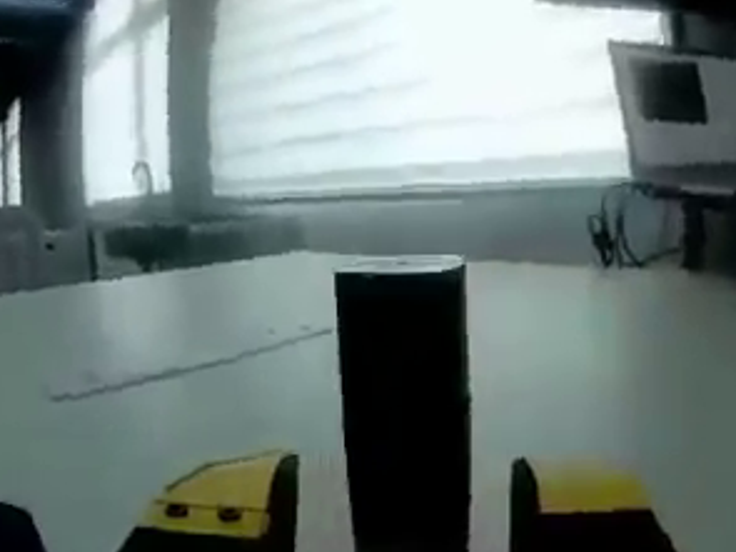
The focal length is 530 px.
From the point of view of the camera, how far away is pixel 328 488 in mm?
253

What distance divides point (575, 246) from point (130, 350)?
1.062 metres

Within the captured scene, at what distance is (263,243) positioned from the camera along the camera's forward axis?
74.47 inches

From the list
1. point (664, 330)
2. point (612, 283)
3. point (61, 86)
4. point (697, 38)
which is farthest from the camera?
point (61, 86)

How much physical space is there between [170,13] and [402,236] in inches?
77.49

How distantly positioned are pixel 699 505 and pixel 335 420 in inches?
8.85

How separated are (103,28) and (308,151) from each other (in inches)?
100.86

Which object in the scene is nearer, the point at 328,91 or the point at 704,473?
the point at 704,473

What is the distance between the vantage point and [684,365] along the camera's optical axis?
35.9cm

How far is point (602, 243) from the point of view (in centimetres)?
83.2

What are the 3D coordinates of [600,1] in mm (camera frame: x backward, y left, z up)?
(-742, -390, 454)

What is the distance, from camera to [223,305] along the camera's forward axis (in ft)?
2.309

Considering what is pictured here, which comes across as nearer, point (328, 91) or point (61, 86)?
point (328, 91)

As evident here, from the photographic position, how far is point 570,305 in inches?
23.46

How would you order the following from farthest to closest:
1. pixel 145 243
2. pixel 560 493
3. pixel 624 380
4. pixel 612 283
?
1. pixel 145 243
2. pixel 612 283
3. pixel 624 380
4. pixel 560 493

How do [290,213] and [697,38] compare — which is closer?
[697,38]

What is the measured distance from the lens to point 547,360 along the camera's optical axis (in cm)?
41.7

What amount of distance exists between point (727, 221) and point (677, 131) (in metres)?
0.285

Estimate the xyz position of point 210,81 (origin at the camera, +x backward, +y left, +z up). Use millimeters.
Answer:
(-2265, 734, 891)

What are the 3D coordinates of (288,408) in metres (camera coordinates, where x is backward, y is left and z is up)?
(-0.358, 0.055, -0.092)

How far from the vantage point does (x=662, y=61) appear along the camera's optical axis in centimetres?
80.0

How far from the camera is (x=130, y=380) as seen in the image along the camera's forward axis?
1.349 feet

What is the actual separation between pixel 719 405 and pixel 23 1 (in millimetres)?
4909
